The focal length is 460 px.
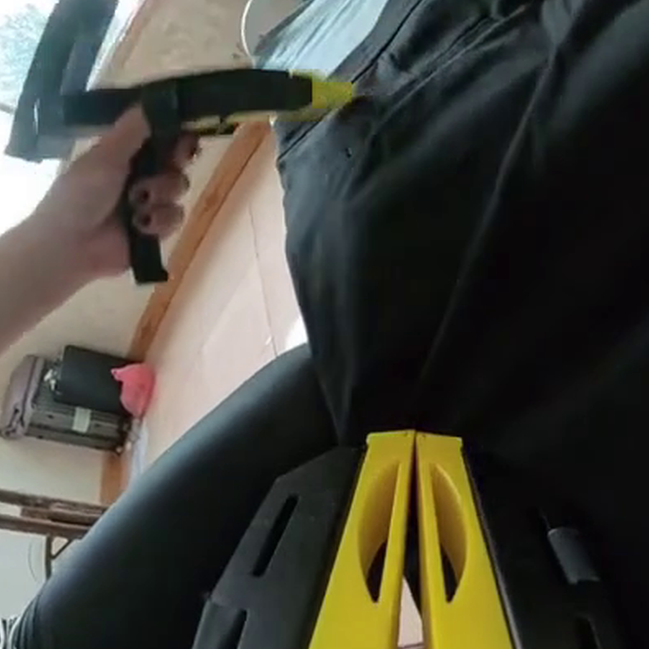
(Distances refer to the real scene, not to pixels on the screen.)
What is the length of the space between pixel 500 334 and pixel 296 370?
0.146 meters

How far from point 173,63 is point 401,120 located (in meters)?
3.320

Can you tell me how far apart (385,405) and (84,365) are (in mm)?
4135

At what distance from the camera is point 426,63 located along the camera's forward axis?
0.304 m

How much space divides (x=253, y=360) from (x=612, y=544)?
2.006m

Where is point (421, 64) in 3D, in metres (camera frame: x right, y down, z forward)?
(0.060, -0.188, 0.308)

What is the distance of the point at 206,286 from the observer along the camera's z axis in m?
3.137

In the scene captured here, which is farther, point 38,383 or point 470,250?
point 38,383

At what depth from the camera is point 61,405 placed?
3690mm

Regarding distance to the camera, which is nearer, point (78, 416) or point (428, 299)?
point (428, 299)

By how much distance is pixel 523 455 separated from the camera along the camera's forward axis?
0.158m

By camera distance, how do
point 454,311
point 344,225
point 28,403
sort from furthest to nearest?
1. point 28,403
2. point 344,225
3. point 454,311

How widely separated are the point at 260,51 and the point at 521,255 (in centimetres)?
93.6

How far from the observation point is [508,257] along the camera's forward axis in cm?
18.9

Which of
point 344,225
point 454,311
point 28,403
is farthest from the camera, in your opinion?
point 28,403

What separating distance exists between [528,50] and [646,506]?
0.234 metres

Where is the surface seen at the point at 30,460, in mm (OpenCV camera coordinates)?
(-2643, 1011, 3594)

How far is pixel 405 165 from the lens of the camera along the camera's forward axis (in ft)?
0.880

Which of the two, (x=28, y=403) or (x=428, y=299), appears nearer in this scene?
(x=428, y=299)

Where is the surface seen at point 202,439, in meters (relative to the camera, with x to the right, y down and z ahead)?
(-0.081, 0.071, 0.292)

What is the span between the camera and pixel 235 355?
7.467 ft

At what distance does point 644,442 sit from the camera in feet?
0.402

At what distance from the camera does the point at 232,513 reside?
254 millimetres
